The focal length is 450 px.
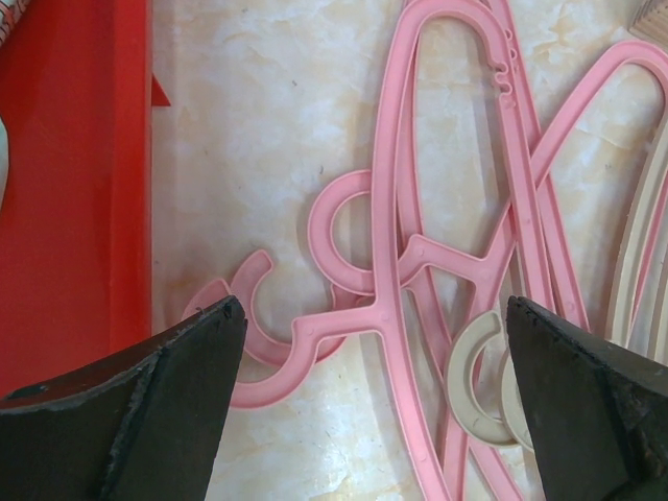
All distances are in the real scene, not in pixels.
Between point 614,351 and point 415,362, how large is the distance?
0.202 metres

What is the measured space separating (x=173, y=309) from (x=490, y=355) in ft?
0.659

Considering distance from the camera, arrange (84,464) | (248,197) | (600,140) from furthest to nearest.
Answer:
1. (600,140)
2. (248,197)
3. (84,464)

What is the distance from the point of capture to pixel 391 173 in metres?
0.283

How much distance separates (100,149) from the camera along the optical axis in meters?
0.284

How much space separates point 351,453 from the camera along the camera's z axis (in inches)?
10.97

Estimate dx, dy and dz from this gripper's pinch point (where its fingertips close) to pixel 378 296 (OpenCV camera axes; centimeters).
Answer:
(1.3, 0.9, 12.2)

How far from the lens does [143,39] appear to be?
0.216 meters

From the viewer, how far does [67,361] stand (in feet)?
0.892

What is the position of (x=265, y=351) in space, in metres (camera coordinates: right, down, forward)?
(-0.041, 0.061, 0.277)

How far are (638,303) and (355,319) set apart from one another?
0.642ft

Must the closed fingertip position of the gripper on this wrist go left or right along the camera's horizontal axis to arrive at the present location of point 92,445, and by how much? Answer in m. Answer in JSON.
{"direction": "left", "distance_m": 0.051}

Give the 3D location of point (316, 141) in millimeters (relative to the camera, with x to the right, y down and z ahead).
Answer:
(-11, -71, 297)

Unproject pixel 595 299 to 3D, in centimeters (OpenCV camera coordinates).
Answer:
(18.3, 3.4, 29.9)

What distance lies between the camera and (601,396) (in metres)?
0.083

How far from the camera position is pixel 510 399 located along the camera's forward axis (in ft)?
0.802

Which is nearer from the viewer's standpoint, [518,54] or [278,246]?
[278,246]

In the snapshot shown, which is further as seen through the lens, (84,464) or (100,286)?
(100,286)

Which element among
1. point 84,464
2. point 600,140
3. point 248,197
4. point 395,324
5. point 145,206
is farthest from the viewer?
point 600,140

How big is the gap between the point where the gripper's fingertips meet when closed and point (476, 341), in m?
0.127

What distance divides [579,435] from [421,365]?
199 millimetres

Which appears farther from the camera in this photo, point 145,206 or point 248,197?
point 248,197

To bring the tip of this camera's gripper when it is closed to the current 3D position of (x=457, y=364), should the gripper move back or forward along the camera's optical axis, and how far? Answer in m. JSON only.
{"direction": "forward", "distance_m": 0.099}

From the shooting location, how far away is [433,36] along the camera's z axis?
1.018 feet

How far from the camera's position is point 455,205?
11.77 inches

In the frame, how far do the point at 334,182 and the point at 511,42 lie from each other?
16.8 cm

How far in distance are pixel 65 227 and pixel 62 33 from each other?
119 mm
